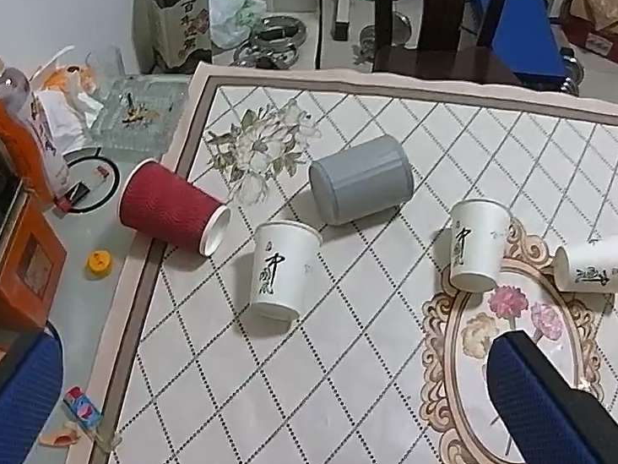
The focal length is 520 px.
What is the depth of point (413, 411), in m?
0.475
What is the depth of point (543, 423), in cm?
8.7
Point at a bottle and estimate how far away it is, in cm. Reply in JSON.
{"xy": [14, 125], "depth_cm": 55.3}
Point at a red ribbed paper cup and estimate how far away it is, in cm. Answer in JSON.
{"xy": [172, 207], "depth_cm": 56.9}
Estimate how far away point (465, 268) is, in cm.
52.4
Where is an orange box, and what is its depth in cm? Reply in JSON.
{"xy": [18, 269], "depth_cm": 50.1}
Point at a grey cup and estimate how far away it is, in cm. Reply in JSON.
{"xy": [360, 177], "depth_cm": 57.5}
